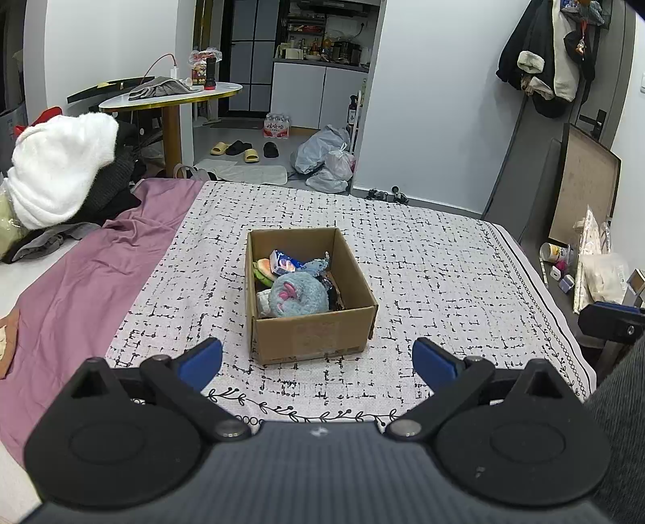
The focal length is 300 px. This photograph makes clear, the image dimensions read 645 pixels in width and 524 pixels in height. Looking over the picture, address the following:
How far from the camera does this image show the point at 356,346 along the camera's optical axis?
416mm

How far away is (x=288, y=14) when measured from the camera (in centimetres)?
222.7

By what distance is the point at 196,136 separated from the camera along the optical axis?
2.483m

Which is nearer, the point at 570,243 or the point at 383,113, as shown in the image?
the point at 570,243

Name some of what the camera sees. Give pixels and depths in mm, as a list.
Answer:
- cardboard box (313, 337): 369 mm
- blue plush (298, 296): 407 mm
- patterned blanket (444, 273): 621 mm

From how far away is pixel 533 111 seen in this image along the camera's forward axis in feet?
3.878

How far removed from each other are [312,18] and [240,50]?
0.857 metres

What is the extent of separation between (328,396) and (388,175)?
62.36 inches

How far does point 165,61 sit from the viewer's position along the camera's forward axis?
122.0cm

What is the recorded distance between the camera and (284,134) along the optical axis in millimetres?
2540

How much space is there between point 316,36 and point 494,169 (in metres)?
2.226

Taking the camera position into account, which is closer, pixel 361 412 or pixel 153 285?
pixel 361 412

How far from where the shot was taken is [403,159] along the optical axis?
1639 millimetres

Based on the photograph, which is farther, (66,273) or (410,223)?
(410,223)

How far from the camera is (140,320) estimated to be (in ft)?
1.411

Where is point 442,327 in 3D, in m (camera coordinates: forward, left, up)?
(0.495, -0.219, -0.103)

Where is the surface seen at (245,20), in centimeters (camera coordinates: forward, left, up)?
(232.0, 78.9, 267.3)

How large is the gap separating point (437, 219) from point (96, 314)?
33.28 inches
